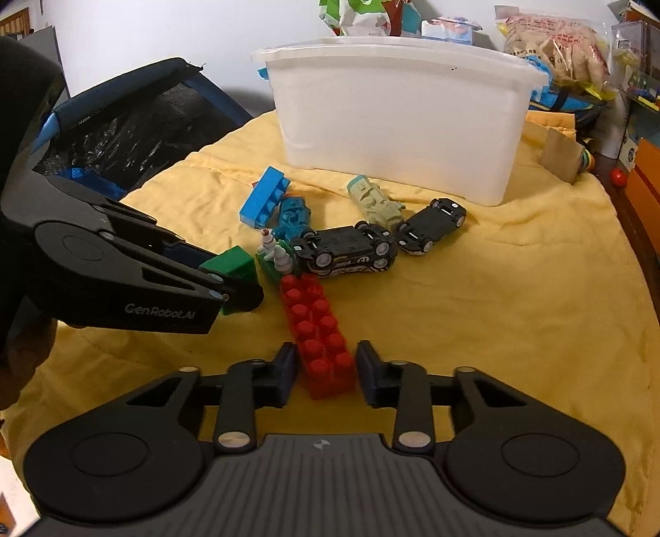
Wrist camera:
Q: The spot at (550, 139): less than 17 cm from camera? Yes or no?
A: No.
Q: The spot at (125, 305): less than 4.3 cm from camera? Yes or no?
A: No.
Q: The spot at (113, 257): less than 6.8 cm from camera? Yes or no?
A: No.
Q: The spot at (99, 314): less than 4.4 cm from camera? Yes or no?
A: No.
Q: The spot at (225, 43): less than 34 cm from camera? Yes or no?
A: No.
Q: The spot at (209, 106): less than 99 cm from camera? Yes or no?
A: Yes.
